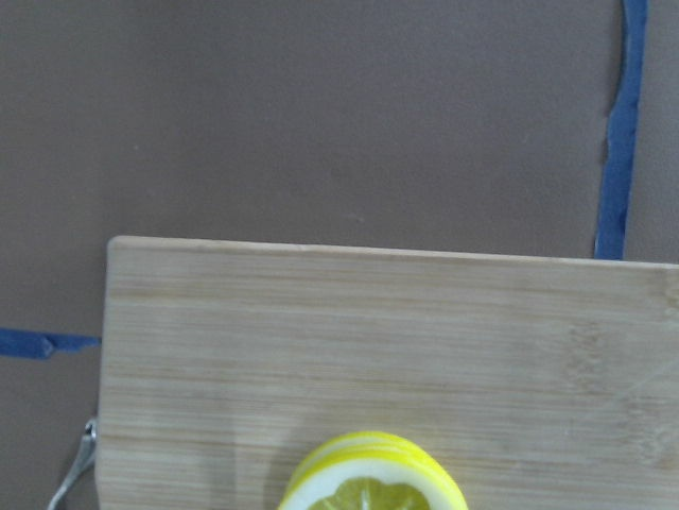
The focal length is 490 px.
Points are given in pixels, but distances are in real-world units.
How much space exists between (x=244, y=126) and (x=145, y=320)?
0.250ft

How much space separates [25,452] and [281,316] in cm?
11.4

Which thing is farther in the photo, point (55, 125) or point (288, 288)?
point (55, 125)

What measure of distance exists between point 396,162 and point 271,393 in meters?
0.091

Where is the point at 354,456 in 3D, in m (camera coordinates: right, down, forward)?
(0.004, 0.057, 0.139)

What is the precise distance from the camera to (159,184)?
180 mm

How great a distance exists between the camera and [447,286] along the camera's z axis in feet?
0.518

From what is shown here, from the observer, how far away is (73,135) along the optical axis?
18.2 cm

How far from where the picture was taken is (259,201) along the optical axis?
0.179m

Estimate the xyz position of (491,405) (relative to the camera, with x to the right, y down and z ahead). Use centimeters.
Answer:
(4.8, 4.9, 15.7)

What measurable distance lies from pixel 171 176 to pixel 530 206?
131 millimetres

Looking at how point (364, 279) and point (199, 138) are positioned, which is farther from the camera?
point (199, 138)

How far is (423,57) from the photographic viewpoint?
0.579 feet

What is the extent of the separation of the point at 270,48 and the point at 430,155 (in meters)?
0.070

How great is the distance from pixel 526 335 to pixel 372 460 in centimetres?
6.3

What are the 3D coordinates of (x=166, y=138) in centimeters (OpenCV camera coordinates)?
(-6.4, -4.2, 18.0)

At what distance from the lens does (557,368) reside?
0.157 metres

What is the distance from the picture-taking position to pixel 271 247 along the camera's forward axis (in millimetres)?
161

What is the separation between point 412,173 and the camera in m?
0.177

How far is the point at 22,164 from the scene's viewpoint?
182 millimetres

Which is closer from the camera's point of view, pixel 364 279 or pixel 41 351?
pixel 364 279
